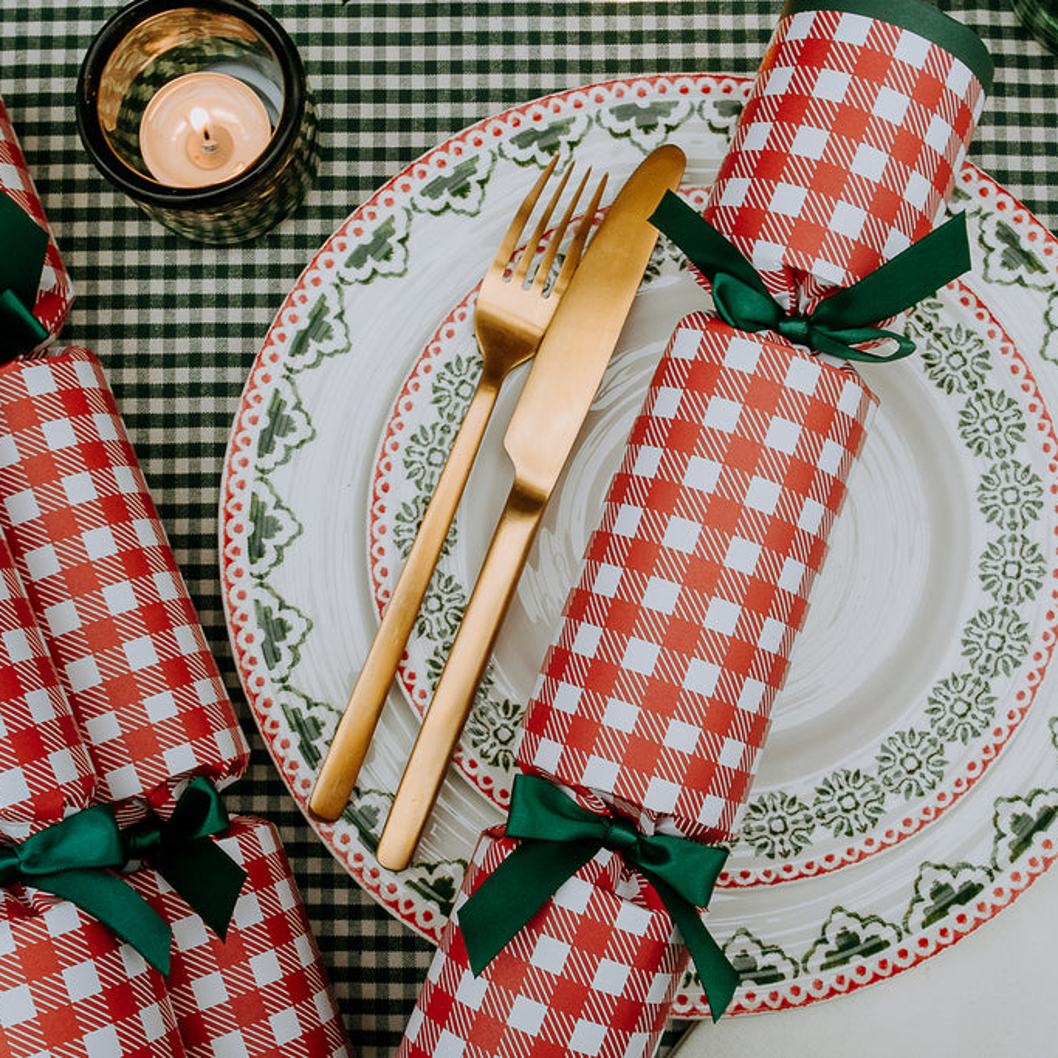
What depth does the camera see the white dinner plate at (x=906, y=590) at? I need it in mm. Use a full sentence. The white dinner plate at (x=906, y=590) appears at a camera distance of 364 millimeters.
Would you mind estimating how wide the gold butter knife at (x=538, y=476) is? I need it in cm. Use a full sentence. The gold butter knife at (x=538, y=476) is approximately 1.6 centimeters in width.
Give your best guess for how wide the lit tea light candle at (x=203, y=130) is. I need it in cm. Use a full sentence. From the image, the width of the lit tea light candle at (x=203, y=130) is estimated at 4.0 centimeters.
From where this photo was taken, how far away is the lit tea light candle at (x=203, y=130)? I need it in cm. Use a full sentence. Along the camera's viewing axis, the lit tea light candle at (x=203, y=130) is 38.0 centimeters out.
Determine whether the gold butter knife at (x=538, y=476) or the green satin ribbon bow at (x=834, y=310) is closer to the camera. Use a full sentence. In the depth comparison of the gold butter knife at (x=538, y=476) and the green satin ribbon bow at (x=834, y=310), the closer one is the green satin ribbon bow.
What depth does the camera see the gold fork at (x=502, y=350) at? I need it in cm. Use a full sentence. Looking through the camera, the gold fork at (x=502, y=350) is about 36.5 centimeters away.
